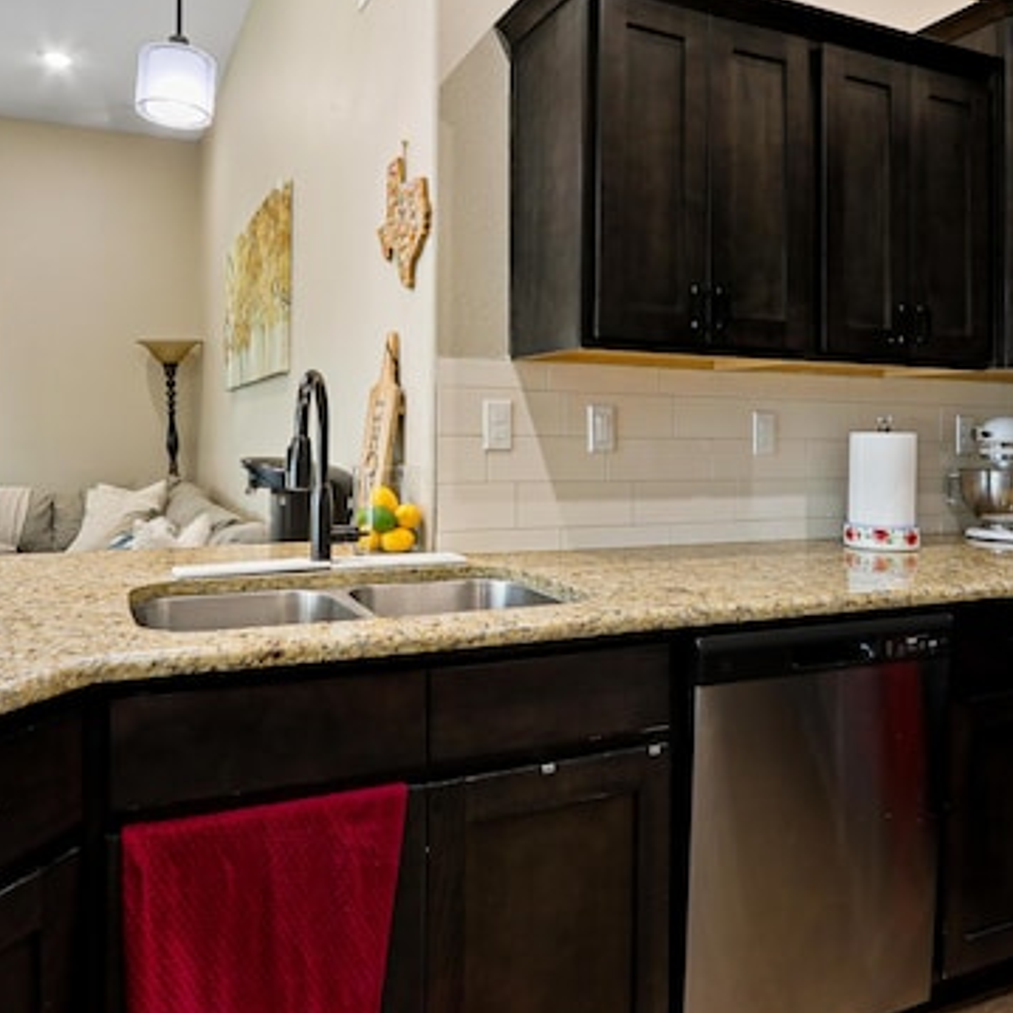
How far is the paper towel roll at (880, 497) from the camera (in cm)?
225.4
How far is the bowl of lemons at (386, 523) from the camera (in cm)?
205.9
